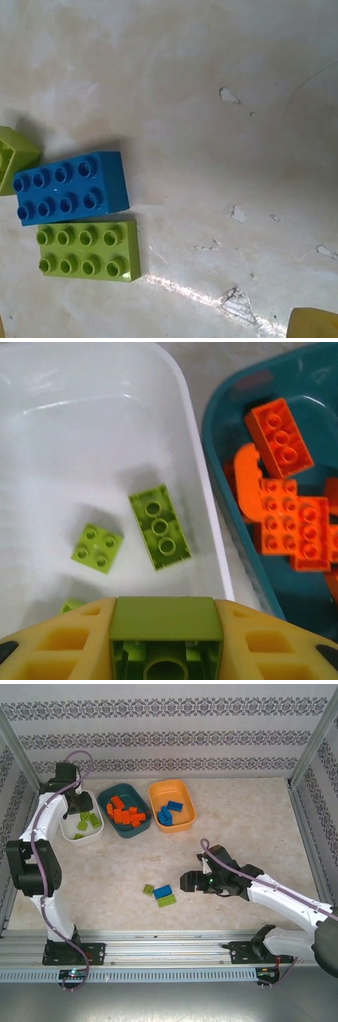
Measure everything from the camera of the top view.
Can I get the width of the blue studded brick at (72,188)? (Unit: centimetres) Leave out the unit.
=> 3.1
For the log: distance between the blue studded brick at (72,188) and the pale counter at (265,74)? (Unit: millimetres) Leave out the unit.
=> 108
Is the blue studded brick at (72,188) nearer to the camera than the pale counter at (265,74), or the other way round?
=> pale counter
